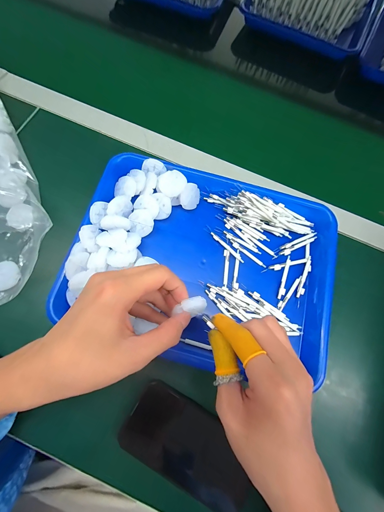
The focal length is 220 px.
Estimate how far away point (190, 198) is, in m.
0.31
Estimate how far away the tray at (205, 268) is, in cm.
29.1
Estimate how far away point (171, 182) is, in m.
0.29
